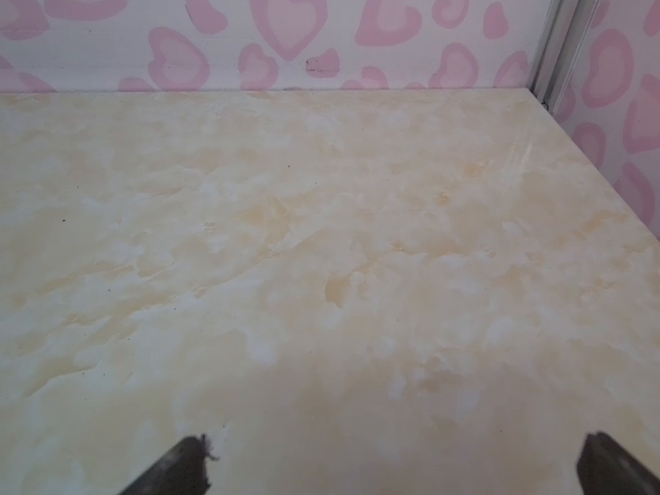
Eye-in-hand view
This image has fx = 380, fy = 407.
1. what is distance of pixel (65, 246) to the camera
Pixel (65, 246) sits about 267 mm away.
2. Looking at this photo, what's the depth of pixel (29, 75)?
It's 422 mm away.
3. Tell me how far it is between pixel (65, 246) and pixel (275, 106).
Looks like 200 mm.
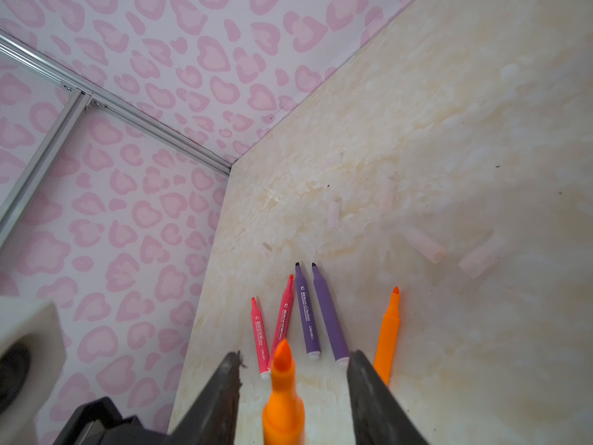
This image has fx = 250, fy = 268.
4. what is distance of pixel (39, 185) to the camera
Pixel (39, 185) sits about 517 mm away.
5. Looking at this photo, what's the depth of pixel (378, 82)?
It's 378 mm away.
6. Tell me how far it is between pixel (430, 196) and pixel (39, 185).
Looks like 731 mm.
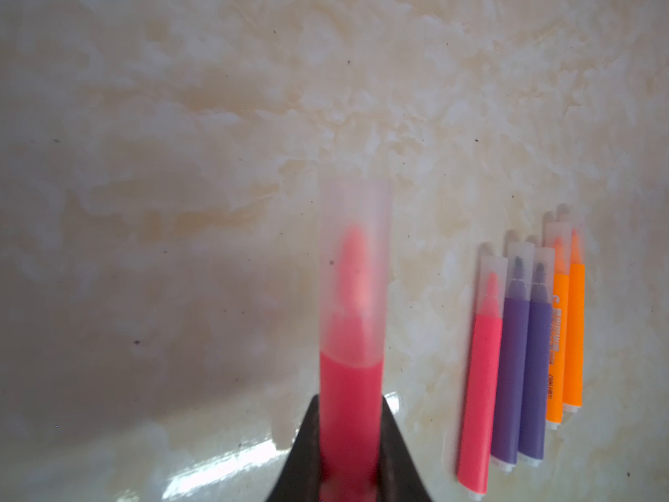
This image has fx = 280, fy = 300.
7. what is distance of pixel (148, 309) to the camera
Pixel (148, 309) sits about 119 mm away.
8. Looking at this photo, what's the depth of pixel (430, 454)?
It's 164 mm away.
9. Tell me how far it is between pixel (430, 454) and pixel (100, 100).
Looks like 232 mm.
